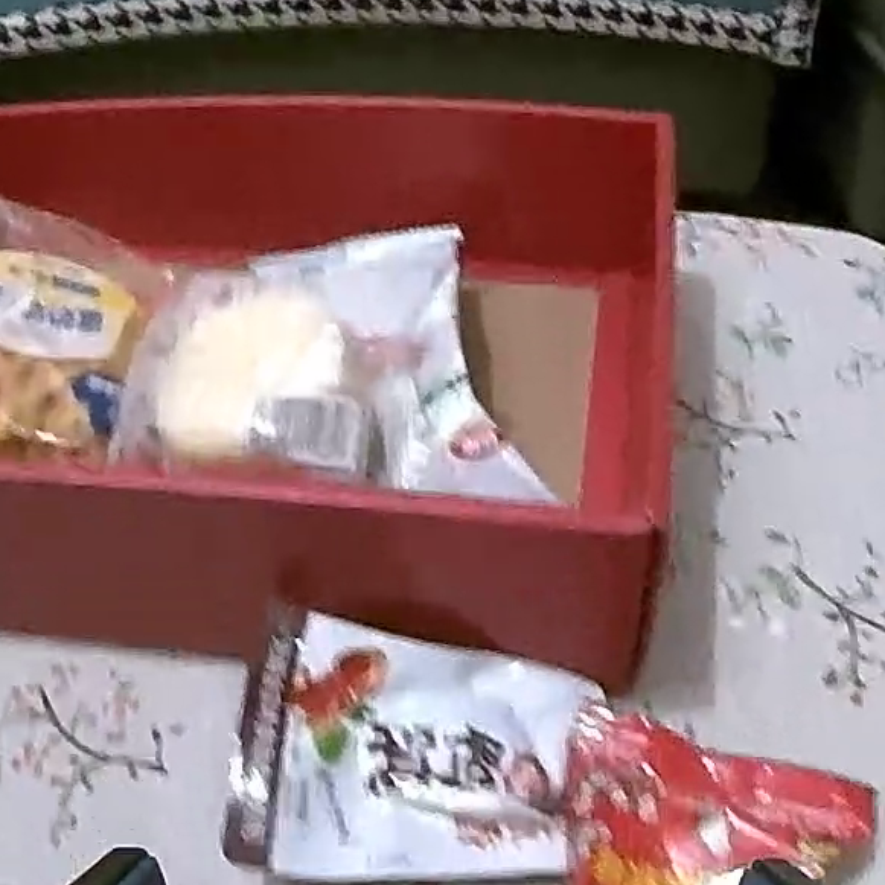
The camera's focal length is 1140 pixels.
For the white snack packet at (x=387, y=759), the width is 0.076 m.
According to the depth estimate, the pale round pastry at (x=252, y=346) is 0.292 m from the camera.
